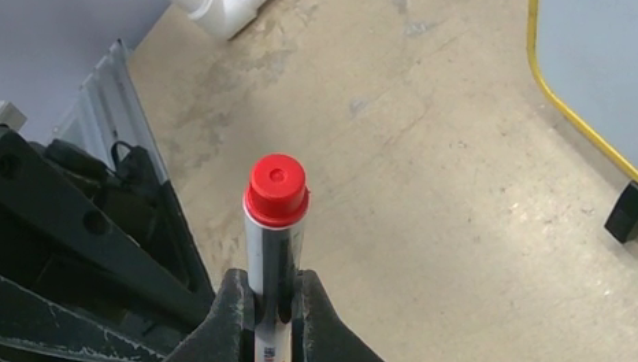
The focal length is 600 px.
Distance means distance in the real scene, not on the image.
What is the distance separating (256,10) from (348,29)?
0.415 ft

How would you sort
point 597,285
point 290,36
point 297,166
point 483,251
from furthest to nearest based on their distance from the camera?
point 290,36 > point 483,251 > point 597,285 > point 297,166

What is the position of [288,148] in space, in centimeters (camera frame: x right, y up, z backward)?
(-2.6, 2.5, -48.0)

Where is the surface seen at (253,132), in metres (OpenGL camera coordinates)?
(-0.057, 0.041, -0.514)

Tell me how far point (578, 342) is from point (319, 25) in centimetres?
32.7

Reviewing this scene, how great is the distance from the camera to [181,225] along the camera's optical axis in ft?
1.723

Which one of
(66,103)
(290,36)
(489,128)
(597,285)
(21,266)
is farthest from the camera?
(66,103)

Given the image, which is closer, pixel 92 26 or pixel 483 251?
pixel 483 251

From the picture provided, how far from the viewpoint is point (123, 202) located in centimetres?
50.2

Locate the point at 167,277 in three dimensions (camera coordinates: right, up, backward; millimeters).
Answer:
(-52, -33, -200)

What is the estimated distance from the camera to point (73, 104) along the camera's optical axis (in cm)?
75.3

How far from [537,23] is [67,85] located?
603mm

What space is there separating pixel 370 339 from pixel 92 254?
220 millimetres

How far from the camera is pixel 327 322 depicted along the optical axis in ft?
0.338

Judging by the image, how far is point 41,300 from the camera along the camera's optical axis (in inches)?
7.02

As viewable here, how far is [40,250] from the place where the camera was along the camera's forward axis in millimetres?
195

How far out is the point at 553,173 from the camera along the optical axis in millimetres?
340

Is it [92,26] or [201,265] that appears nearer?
[201,265]

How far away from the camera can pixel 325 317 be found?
0.350 ft

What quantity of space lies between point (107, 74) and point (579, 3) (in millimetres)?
578

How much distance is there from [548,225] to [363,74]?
7.44 inches

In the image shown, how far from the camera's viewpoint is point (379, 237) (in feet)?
1.293

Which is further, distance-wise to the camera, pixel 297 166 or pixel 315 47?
pixel 315 47
